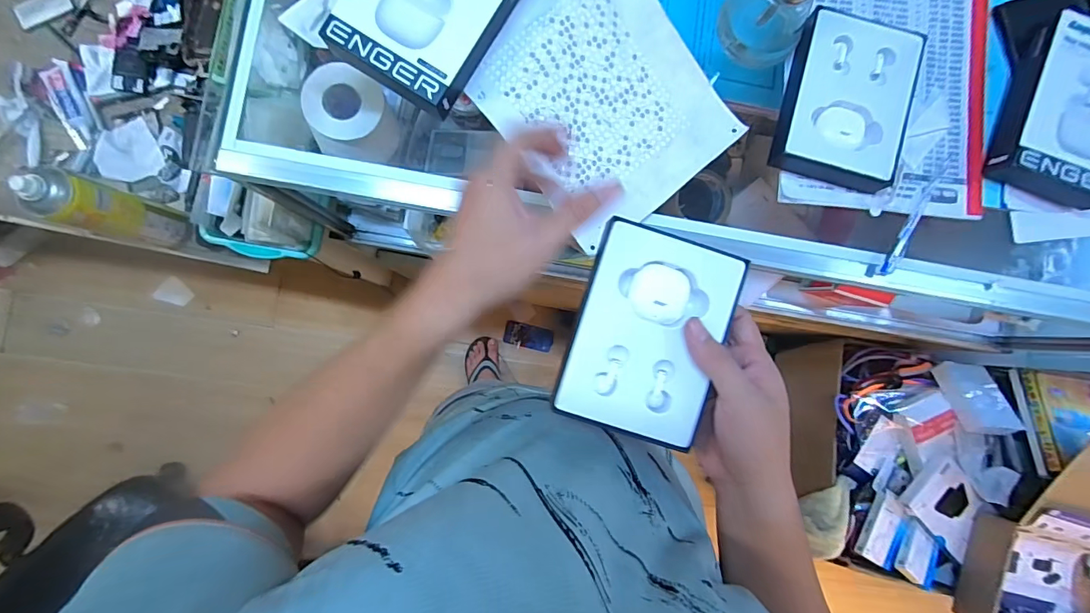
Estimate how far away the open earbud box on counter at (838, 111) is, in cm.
45.0
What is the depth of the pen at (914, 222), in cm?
46.5
